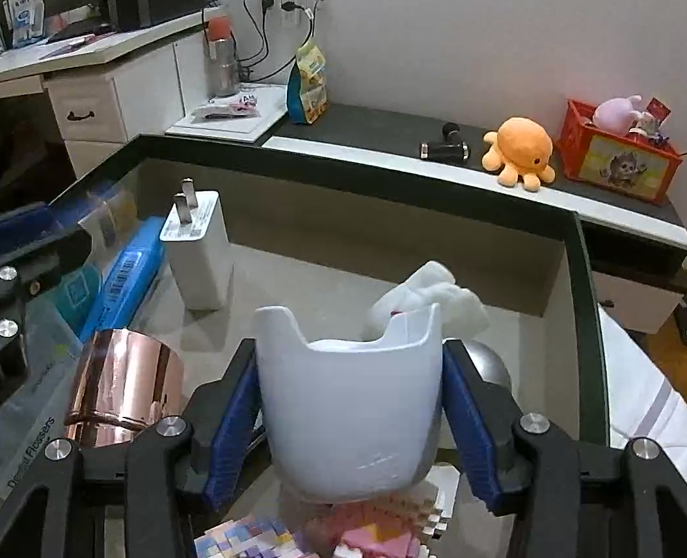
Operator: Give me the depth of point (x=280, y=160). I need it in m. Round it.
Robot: Around 0.21 m.
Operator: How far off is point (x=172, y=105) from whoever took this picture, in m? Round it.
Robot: Around 0.97 m.
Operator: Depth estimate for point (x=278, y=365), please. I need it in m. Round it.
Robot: Around 0.09 m.
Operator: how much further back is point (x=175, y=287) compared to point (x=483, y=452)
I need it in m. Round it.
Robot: Around 0.14 m.
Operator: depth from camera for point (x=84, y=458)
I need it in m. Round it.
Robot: Around 0.07 m.
